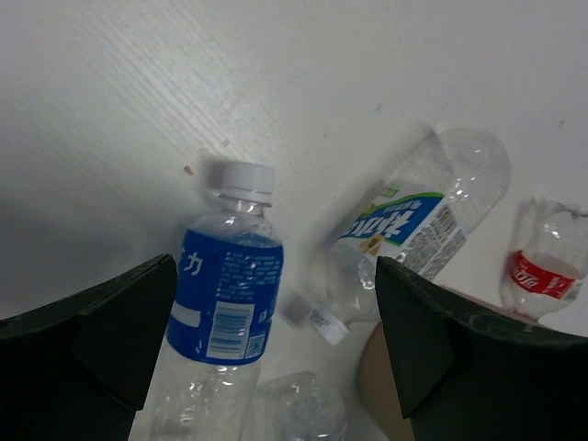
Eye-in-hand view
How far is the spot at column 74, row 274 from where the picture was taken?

Around 21.1 centimeters.

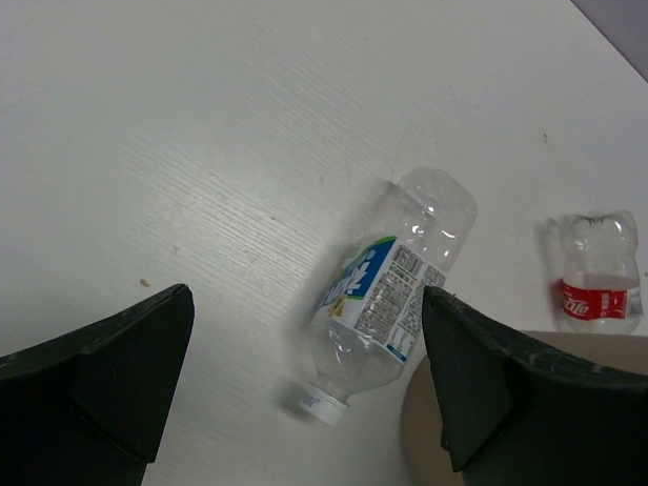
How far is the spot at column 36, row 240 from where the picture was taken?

Around 25.4 centimeters.

